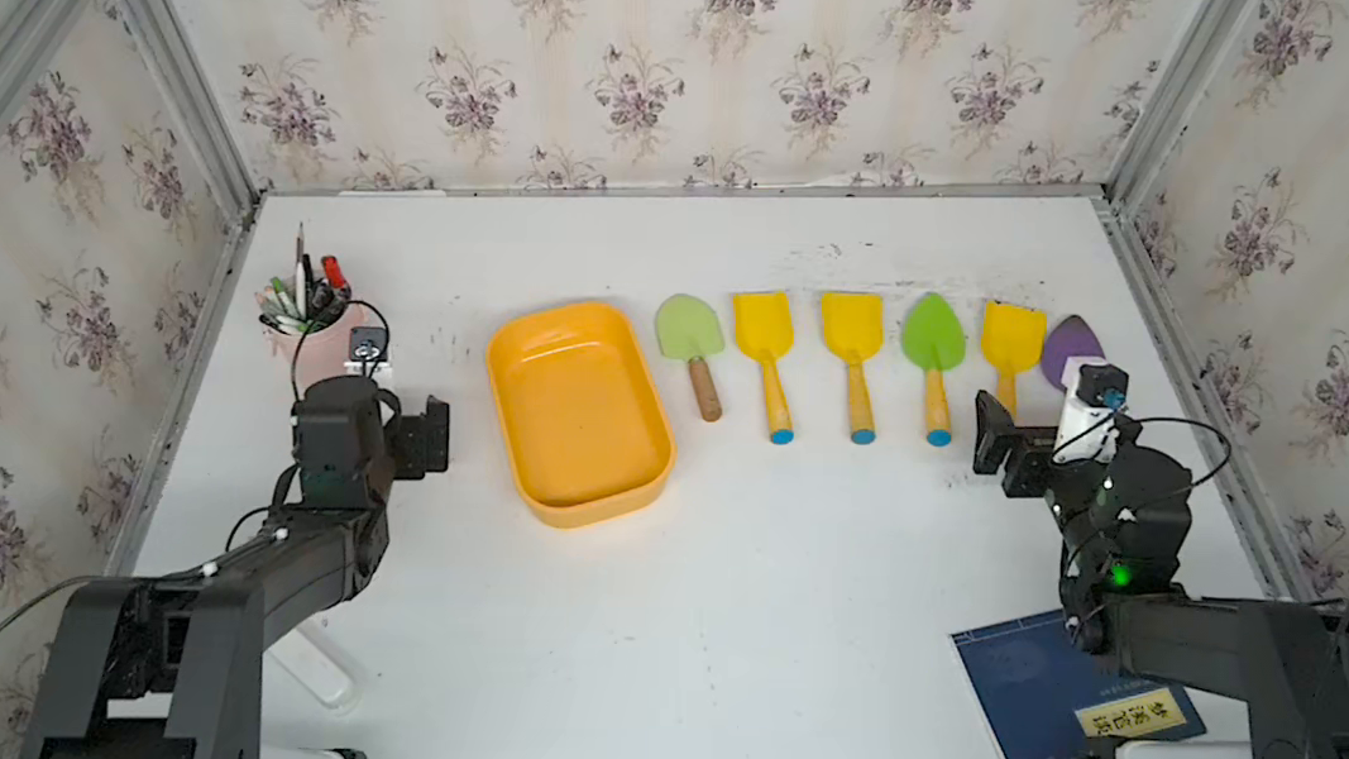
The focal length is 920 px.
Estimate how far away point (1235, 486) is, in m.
1.001
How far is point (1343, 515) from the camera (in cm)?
91.9
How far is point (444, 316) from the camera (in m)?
1.109
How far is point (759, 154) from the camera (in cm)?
123.8
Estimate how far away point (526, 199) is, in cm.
127.0
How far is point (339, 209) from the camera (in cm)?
124.1
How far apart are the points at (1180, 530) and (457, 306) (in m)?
0.777
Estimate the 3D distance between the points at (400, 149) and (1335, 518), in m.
1.133
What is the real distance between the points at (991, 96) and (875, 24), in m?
0.199
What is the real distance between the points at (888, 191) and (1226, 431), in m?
0.496
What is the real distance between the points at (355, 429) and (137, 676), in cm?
25.9
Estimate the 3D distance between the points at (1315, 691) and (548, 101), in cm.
95.1
